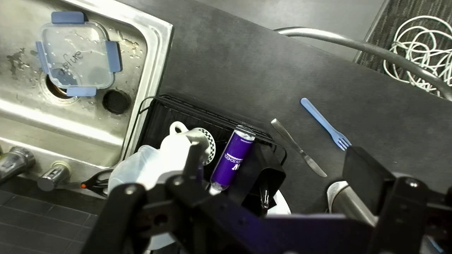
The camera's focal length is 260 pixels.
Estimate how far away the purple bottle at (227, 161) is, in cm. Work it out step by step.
Physical span ≈ 4.5 cm
Opposite edges: (220, 158), (238, 168)
Span in pixels = √((238 - 220)² + (168 - 158)²) = 21 px
Distance = focal length × physical span / span in pixels = 260 × 4.5 / 21 = 55.7 cm
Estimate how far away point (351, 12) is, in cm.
130.6
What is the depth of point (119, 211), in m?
0.093
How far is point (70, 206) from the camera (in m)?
0.682
